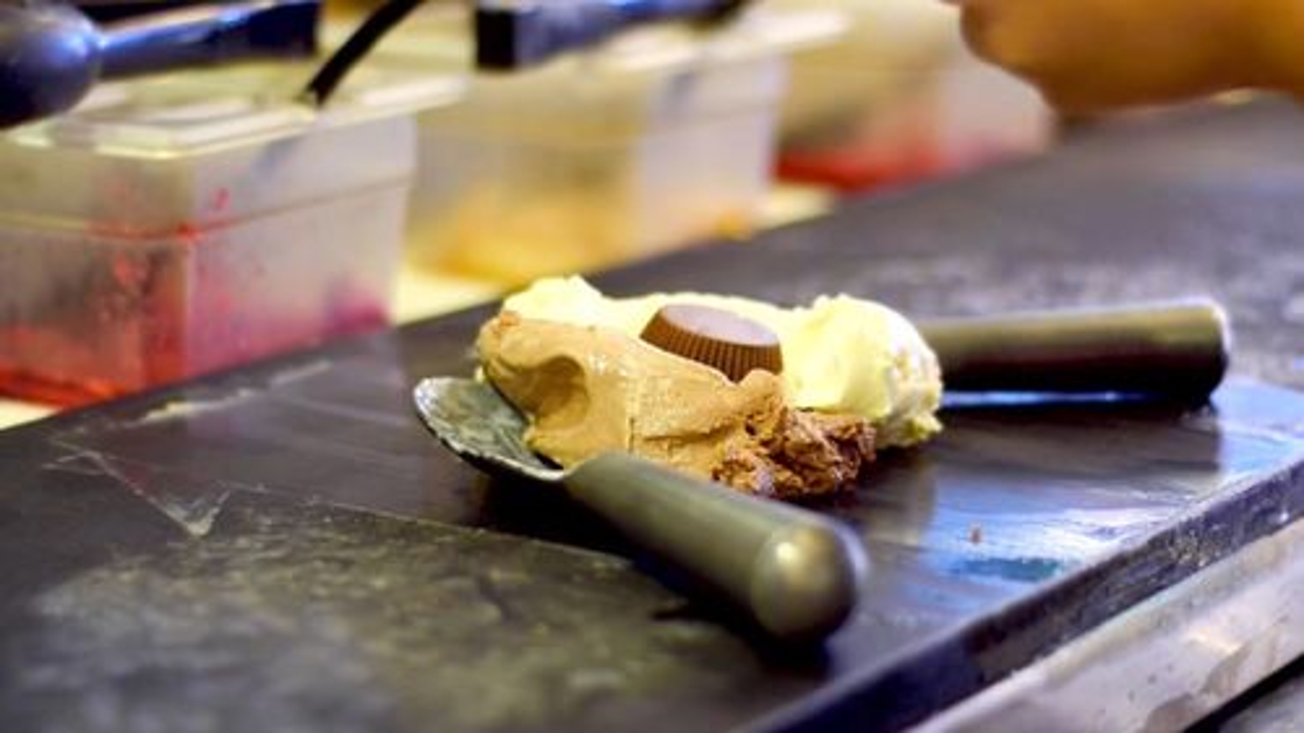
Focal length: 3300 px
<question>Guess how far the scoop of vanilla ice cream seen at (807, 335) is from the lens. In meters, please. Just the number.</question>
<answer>1.092</answer>
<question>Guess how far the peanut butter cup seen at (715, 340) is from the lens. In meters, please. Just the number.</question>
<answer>1.062</answer>
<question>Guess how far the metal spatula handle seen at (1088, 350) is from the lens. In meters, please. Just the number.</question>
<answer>1.145</answer>
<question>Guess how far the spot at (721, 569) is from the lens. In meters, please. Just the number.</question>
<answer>0.918</answer>
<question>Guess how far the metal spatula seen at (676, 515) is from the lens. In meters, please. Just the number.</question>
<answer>0.937</answer>
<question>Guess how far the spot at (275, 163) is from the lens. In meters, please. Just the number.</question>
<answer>1.231</answer>
